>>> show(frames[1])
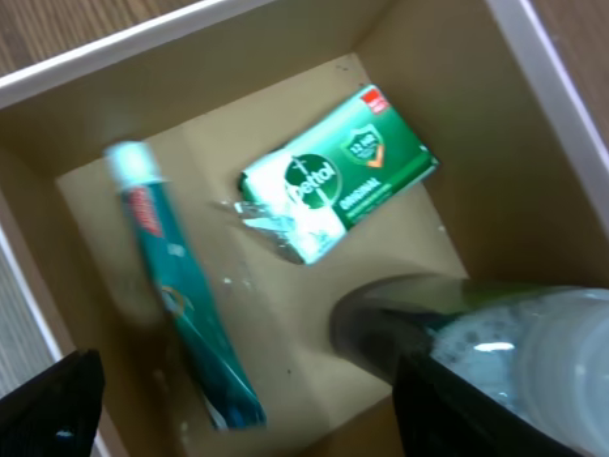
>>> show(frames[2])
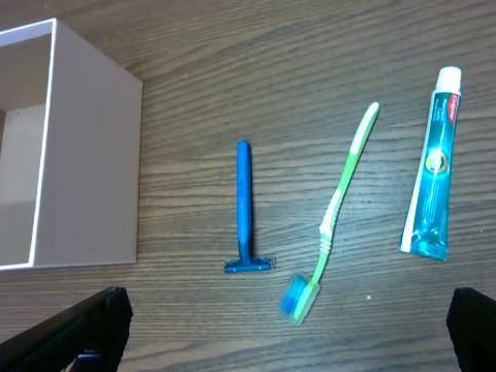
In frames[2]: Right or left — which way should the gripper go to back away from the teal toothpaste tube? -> left
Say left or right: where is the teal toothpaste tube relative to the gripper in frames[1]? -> left
